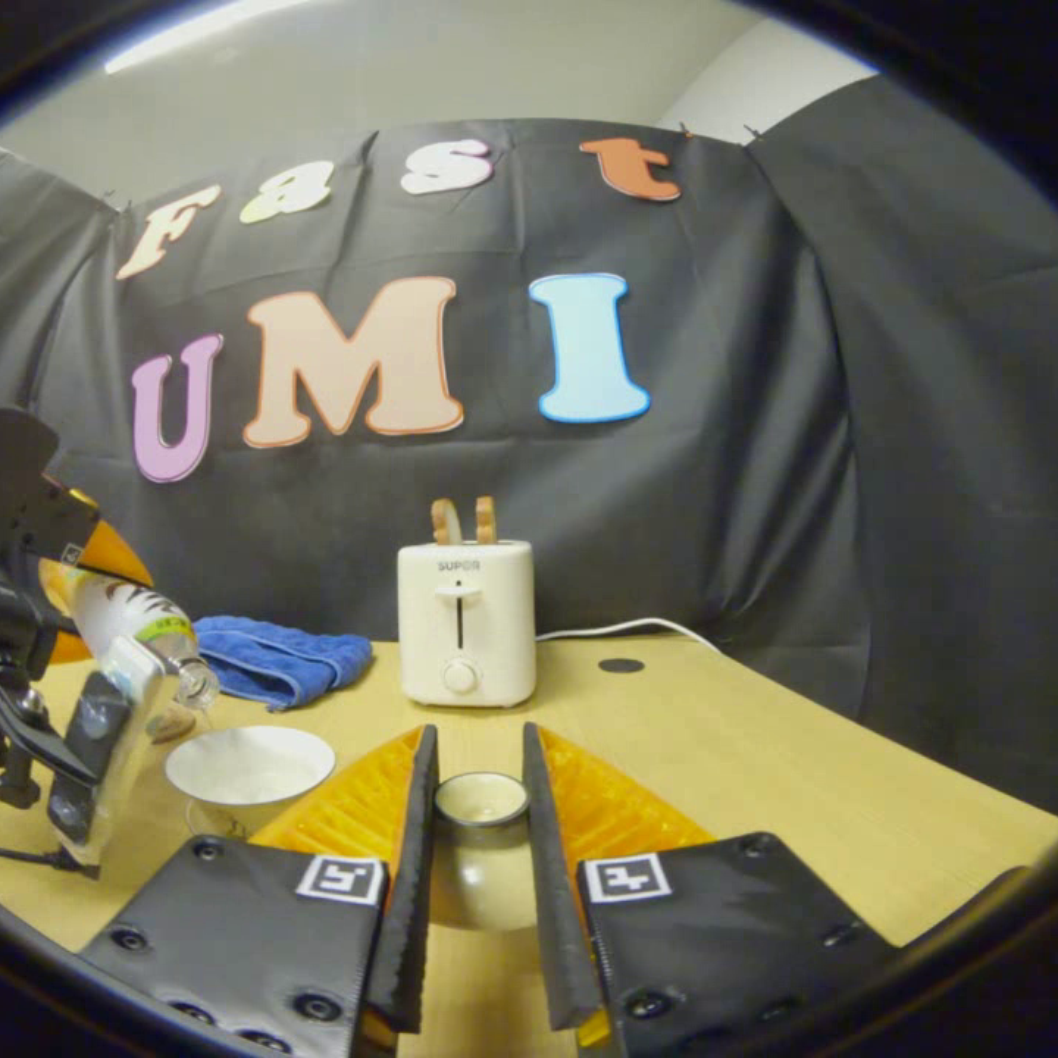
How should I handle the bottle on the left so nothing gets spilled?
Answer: Hold it firmly and tilt it slowly.
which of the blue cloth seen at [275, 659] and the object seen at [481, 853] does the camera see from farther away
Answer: The blue cloth.
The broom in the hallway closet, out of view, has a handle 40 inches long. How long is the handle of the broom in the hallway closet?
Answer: The broom's handle is 40 inches long.
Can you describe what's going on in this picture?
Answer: A gripper with orange and black fingers is positioned around a small rounded container on a wooden-looking table, while another device on the left tips a bottle near a white cup. Farther back are a kitchen appliance and a folded piece of fabric. Colourful letters hang on a black curtain behind everything.
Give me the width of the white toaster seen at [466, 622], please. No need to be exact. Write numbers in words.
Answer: Fourteen centimetres.
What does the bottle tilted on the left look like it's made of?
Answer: Clear plastic
